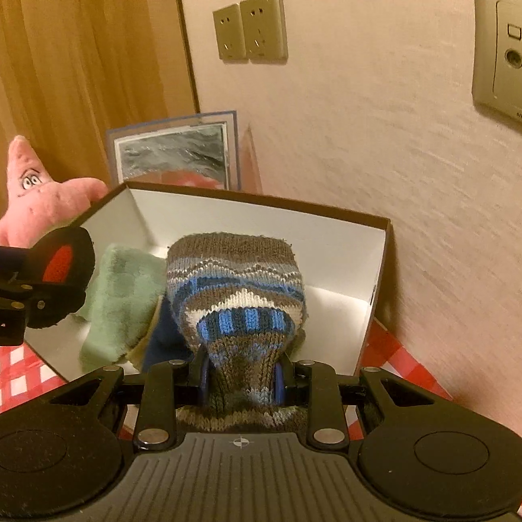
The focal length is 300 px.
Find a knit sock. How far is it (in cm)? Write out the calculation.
Position in the image: (235, 290)
Edges: (181, 332), (298, 331)
Apparent size = sqrt((298 - 181)**2 + (332 - 331)**2) = 117 px
Physical size ~ 5.2 cm
Distance from the camera = focal length * physical size / apparent size = 300 * 5.2 / 117 = 13.3 cm
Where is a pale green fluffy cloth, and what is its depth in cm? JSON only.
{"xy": [124, 292], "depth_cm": 31.6}
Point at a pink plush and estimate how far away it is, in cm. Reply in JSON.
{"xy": [41, 203], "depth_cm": 37.4}
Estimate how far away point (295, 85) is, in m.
0.273
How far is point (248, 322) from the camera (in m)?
0.120
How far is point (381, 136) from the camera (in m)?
0.212
